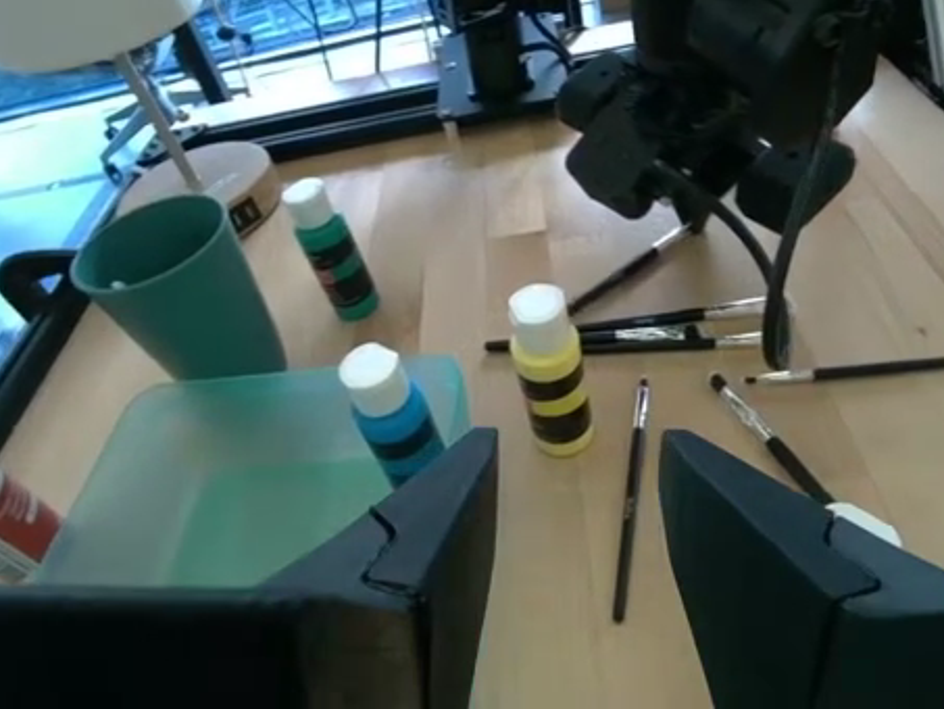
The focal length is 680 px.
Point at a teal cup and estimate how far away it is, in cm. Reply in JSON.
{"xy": [178, 282], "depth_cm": 34.4}
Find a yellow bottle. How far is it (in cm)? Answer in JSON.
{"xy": [542, 347], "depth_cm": 31.2}
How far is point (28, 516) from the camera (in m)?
0.34
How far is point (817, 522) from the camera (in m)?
0.07
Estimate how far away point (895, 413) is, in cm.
34.9
